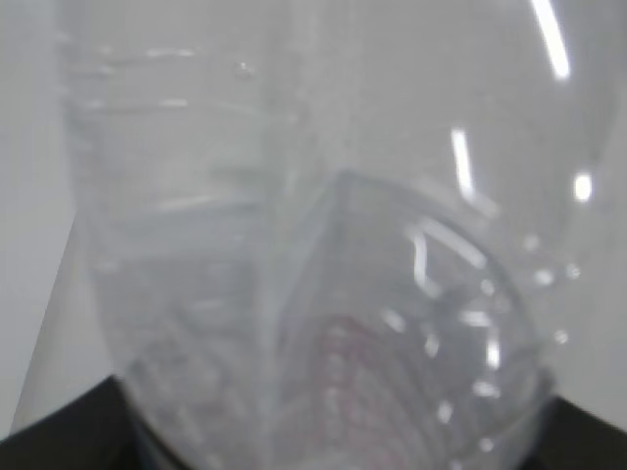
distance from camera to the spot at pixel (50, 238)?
36.9cm.

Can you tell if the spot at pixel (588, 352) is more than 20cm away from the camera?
Yes.

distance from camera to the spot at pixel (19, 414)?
35.1cm.

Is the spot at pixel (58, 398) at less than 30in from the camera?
Yes.

